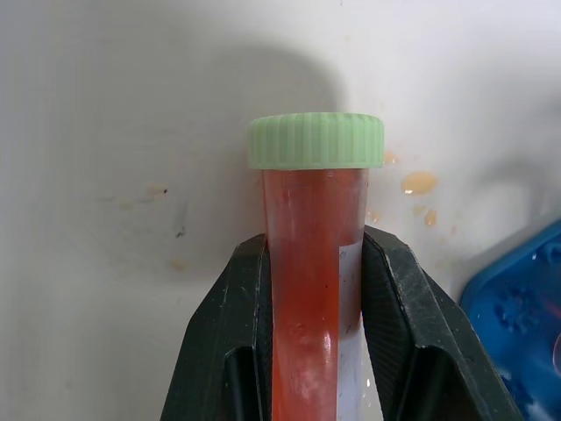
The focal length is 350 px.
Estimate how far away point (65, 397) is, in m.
0.107
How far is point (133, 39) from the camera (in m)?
0.092
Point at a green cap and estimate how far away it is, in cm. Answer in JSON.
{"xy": [308, 140], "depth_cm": 7.4}
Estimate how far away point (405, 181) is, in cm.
11.6
